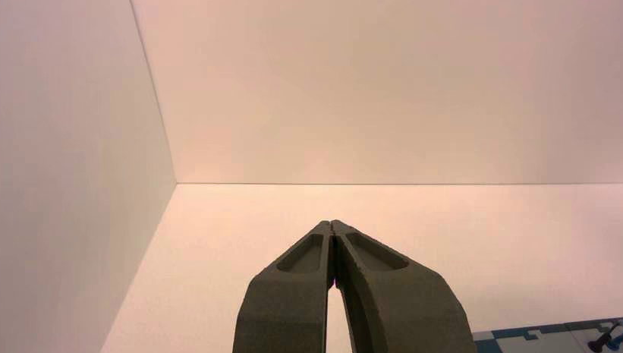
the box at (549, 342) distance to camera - 39.6 cm
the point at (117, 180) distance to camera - 48.8 cm
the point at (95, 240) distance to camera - 43.3 cm
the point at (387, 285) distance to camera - 8.1 cm
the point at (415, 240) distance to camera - 62.5 cm
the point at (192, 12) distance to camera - 53.2 cm
